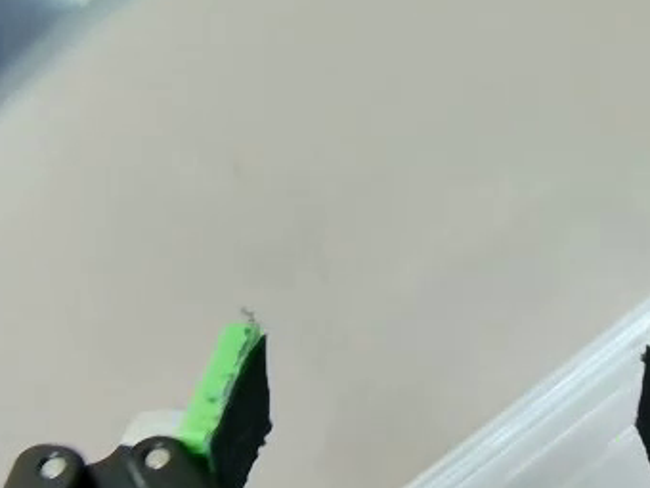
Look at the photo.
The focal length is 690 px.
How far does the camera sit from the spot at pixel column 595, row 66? around 14.4 in
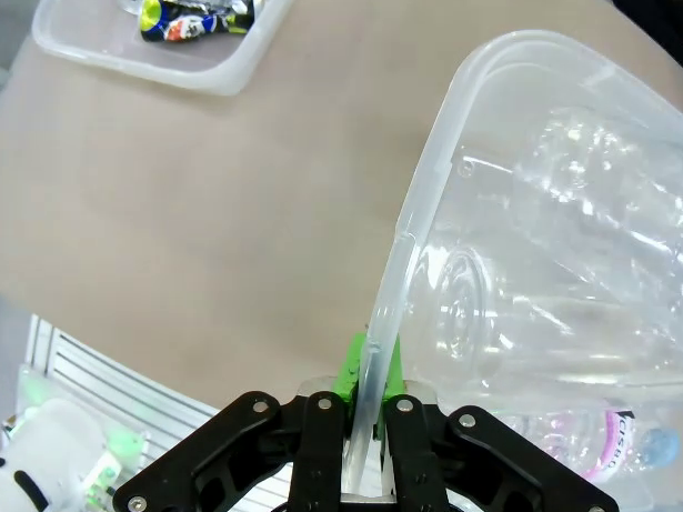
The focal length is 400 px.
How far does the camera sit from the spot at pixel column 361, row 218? around 13.7 in
